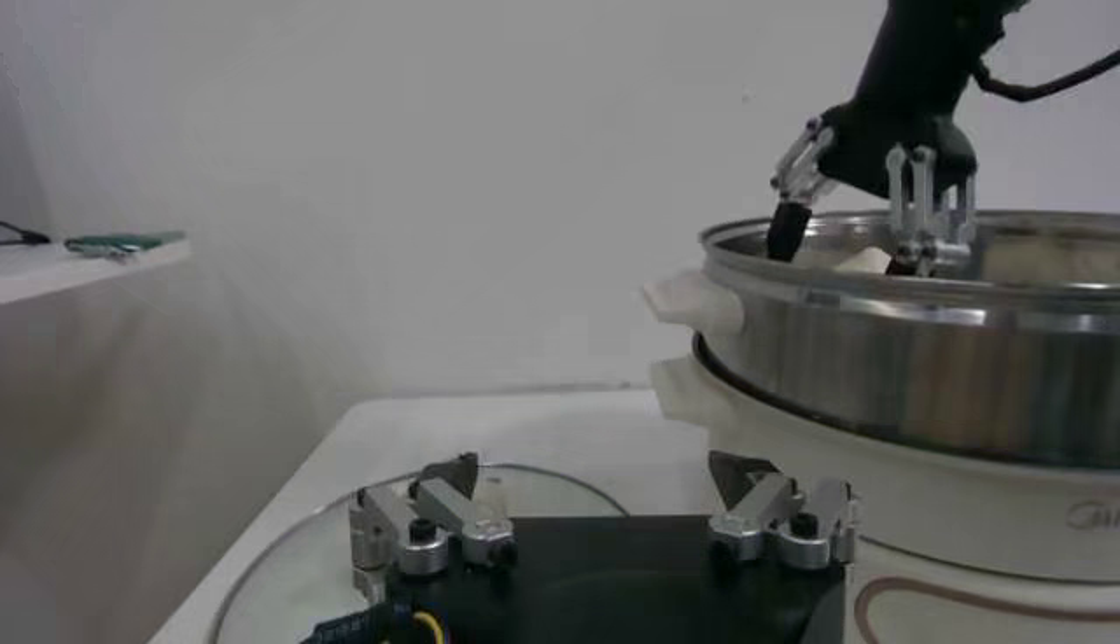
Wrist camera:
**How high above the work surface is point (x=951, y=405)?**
17.4 cm

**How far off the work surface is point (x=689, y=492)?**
0.0 cm

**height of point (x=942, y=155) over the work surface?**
26.9 cm

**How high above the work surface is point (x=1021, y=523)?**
12.5 cm

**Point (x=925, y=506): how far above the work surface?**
12.5 cm

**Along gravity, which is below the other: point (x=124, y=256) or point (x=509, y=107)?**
Point (x=124, y=256)

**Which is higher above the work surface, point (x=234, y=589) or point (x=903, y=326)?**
Point (x=903, y=326)

